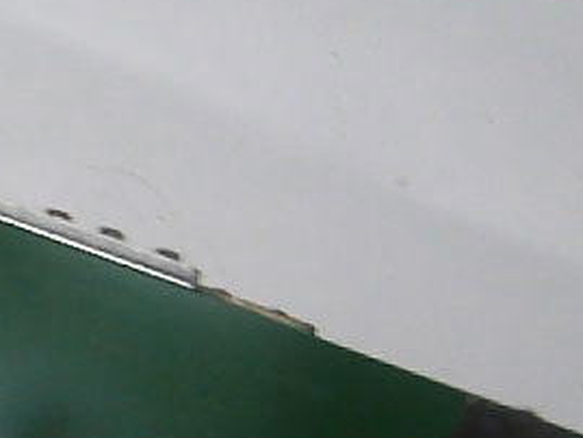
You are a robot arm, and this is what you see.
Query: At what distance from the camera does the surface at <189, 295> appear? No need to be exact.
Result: I'd estimate 25 centimetres.
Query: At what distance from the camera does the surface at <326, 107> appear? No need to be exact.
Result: I'd estimate 35 centimetres.
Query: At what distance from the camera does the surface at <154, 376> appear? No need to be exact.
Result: I'd estimate 24 centimetres.
